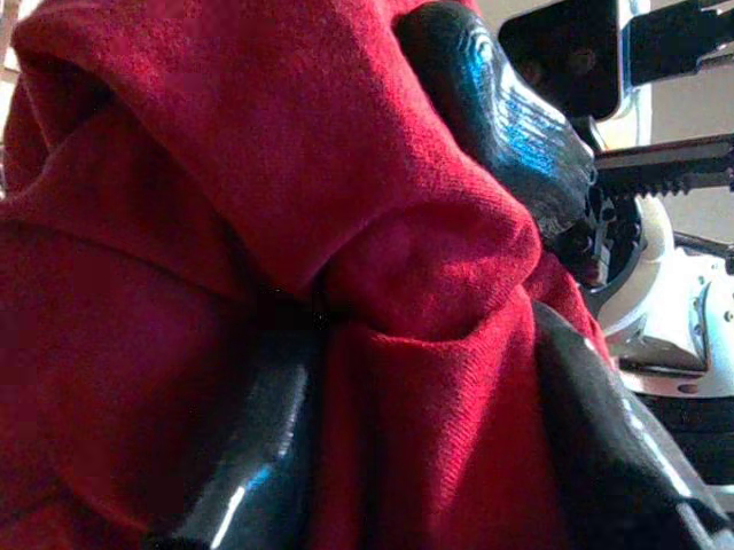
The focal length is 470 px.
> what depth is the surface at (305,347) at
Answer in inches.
2.9in or so.
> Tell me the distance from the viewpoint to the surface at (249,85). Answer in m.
It's 0.063m away.
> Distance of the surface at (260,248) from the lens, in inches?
That's 2.6in.
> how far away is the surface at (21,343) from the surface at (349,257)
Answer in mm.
I get 56mm.
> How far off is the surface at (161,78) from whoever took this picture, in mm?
Its depth is about 61mm.
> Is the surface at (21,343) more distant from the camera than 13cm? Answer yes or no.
no
